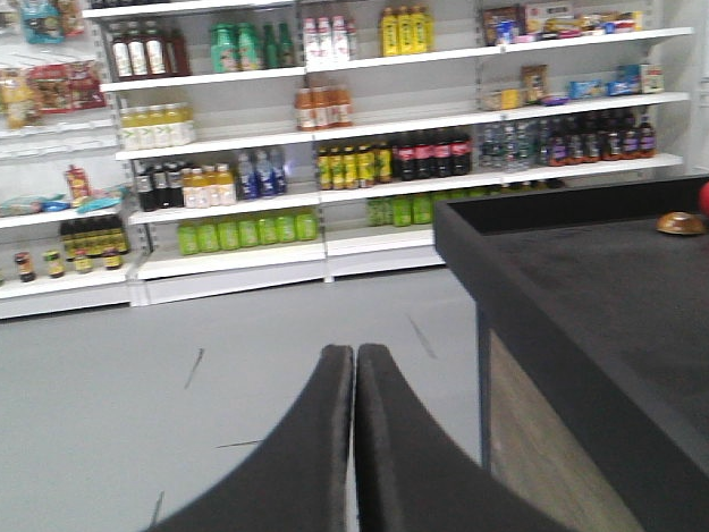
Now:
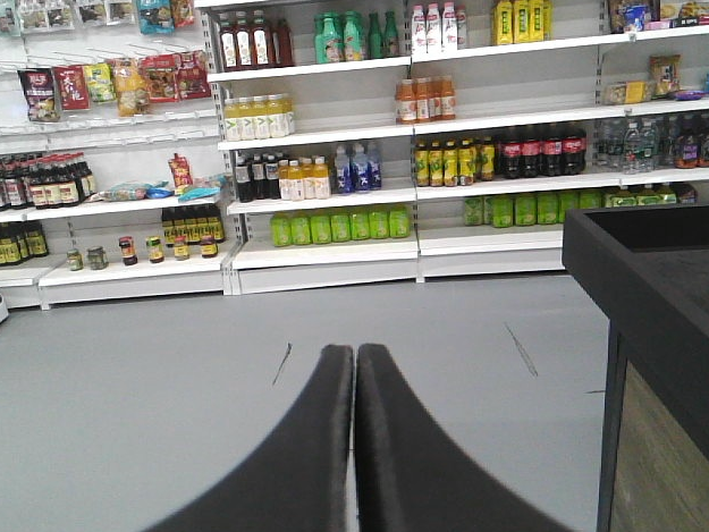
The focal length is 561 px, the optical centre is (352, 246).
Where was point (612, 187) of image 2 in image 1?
[495, 185]
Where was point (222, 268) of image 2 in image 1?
[128, 279]
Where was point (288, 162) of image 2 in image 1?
[191, 170]
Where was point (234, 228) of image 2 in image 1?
[138, 239]
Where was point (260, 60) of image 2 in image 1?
[155, 70]
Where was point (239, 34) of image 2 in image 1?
[133, 44]
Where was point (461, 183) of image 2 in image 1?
[361, 186]
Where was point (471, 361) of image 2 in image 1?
hidden
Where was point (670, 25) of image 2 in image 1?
[535, 39]
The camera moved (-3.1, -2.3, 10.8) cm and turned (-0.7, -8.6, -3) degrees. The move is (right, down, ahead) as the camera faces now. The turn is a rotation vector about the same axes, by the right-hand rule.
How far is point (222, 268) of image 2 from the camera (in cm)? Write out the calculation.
In image 1: (128, 279)
Lens distortion: small
With the camera's turn undone = (128, 279) rotated by (0.7, 8.6, 3) degrees = (220, 262)
Parallax in y = 262 - 268 = -6 px, too small to triangulate
Depth ≈ 262.2 cm
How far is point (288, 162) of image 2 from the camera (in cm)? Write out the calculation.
In image 1: (191, 170)
Lens distortion: small
With the camera's turn undone = (191, 170) rotated by (0.7, 8.6, 3) degrees = (283, 159)
Parallax in x = 283 - 288 = -5 px, too small to triangulate
Depth ≈ 259.6 cm
